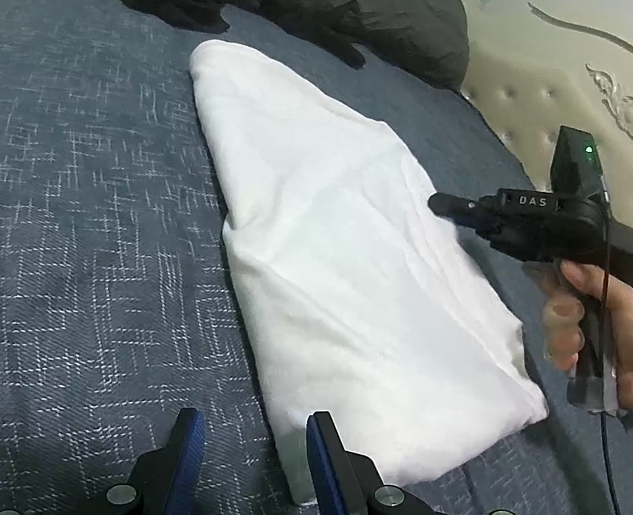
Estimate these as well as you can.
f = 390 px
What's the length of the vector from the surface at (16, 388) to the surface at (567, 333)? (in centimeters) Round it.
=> 31 cm.
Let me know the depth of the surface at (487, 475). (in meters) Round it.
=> 0.22 m.
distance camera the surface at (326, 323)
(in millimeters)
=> 155 mm.
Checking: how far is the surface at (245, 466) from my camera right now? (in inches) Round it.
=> 5 in.
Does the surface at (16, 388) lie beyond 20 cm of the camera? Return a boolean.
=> False
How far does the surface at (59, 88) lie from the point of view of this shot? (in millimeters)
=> 192 mm.
